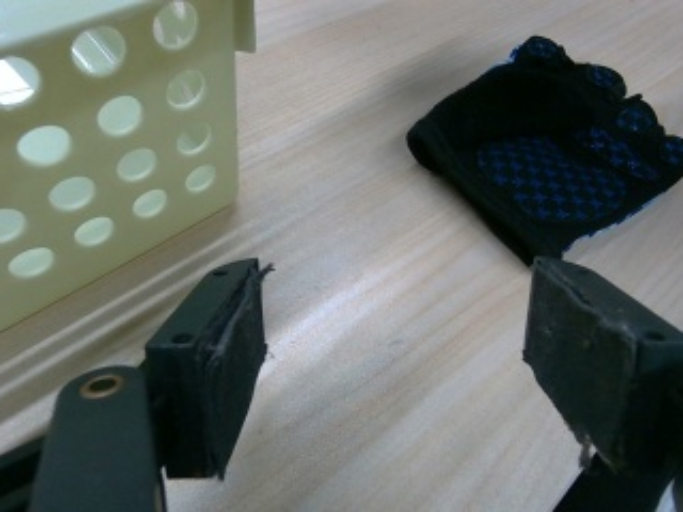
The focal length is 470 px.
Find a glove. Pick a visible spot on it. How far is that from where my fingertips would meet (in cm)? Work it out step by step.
Where the fingertips would meet: at (400, 287), depth ≈ 11.4 cm
Glove: at (553, 150), depth ≈ 18.0 cm
Ahead = object depth - fingertip depth = 18.0 - 11.4 = 6.6 cm
Right of the fingertips ≈ 6.5 cm
Down from the fingertips ≈ -4.9 cm
Total distance = √(ahead² + right² + down²) = √(6.6² + 6.5² + (-4.9)²) = 10.5 cm
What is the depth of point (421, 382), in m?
0.131
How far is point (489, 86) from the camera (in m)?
0.186
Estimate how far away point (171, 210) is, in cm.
12.9
